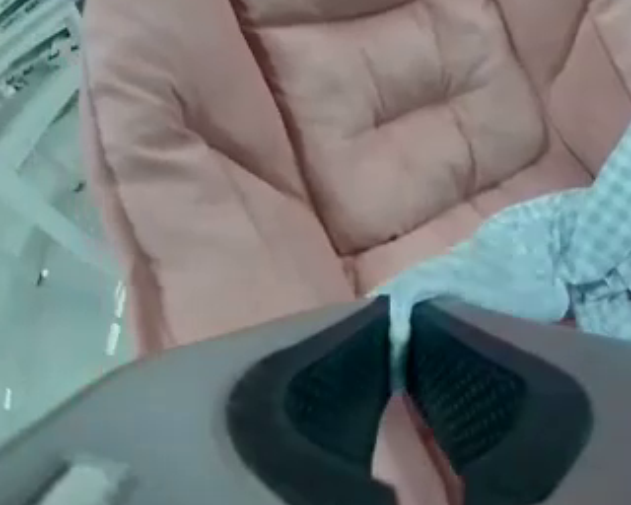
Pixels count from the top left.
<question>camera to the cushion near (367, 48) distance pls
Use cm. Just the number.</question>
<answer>30.1</answer>
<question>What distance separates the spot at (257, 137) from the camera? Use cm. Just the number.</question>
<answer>28.9</answer>
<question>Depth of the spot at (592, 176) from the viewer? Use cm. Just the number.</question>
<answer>28.0</answer>
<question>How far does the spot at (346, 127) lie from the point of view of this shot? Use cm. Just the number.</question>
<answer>33.4</answer>
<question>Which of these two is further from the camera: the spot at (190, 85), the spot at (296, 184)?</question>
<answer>spot at (296, 184)</answer>
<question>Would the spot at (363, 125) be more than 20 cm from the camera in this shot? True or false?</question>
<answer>true</answer>
